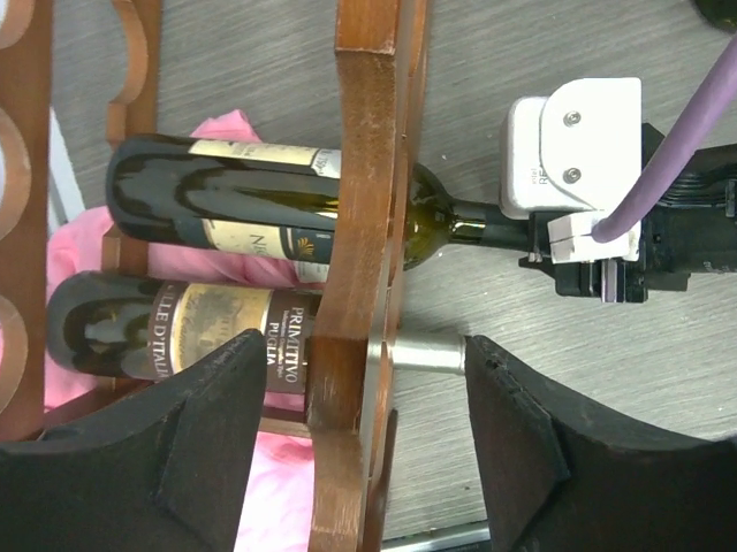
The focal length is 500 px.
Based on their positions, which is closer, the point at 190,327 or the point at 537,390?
the point at 537,390

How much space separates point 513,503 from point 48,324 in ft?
1.096

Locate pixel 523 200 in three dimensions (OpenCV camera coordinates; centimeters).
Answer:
(5.5, -2.7, 17.6)

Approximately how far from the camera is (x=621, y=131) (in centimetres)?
16.7

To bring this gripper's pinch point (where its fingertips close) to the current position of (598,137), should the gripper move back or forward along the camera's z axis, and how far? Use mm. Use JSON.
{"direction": "forward", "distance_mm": 18}

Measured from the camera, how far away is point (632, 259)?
210mm

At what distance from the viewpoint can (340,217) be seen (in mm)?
145

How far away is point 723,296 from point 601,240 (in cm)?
28.6

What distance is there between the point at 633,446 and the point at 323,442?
0.095m

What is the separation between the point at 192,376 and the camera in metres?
0.104

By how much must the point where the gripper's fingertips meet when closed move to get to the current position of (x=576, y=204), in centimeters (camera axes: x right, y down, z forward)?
(7.4, -4.4, 2.3)

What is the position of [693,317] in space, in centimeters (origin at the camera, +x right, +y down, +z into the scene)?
(24.2, 3.1, 36.5)

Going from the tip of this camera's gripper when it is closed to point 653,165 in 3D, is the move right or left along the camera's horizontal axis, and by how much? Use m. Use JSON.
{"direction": "right", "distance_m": 0.072}

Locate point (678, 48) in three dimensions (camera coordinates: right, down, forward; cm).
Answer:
(22.0, -16.1, 34.8)

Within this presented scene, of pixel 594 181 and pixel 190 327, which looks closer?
pixel 594 181

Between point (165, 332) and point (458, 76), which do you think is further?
point (458, 76)

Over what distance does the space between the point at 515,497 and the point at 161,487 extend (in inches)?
2.43

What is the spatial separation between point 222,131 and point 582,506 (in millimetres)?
357

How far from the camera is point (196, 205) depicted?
11.65 inches

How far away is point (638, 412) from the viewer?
377 millimetres

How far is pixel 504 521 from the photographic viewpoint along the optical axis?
99 millimetres

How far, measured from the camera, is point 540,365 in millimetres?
382

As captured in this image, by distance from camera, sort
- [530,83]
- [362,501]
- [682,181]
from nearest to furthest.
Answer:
[362,501] → [682,181] → [530,83]

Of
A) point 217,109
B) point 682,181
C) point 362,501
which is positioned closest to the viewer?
point 362,501

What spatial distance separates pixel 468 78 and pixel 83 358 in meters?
0.335

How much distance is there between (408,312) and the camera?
0.391 metres

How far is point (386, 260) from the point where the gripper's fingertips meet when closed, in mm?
24
